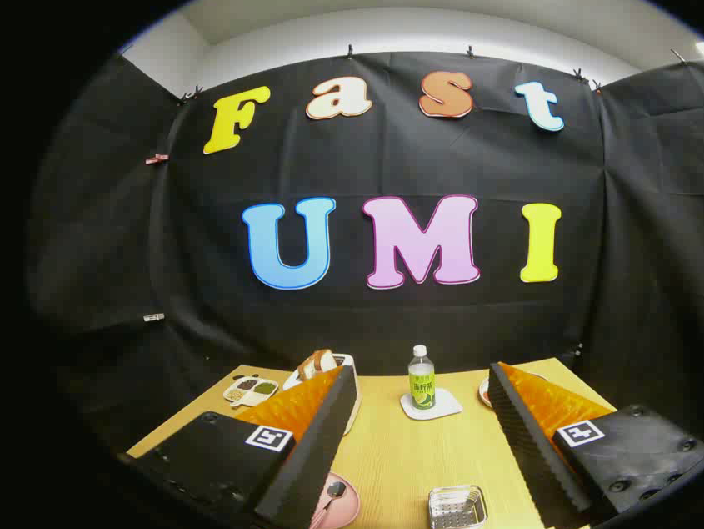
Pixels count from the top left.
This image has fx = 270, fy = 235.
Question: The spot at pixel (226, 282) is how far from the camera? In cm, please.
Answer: approx. 94.6 centimeters

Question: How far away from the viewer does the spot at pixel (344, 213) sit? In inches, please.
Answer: approx. 33.1 inches

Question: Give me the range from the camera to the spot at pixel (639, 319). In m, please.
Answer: approx. 0.537 meters

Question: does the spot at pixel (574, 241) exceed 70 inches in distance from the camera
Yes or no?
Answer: no

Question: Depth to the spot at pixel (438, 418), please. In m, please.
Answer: approx. 0.533 meters

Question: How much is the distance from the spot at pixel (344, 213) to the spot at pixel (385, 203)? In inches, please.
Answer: approx. 5.2 inches

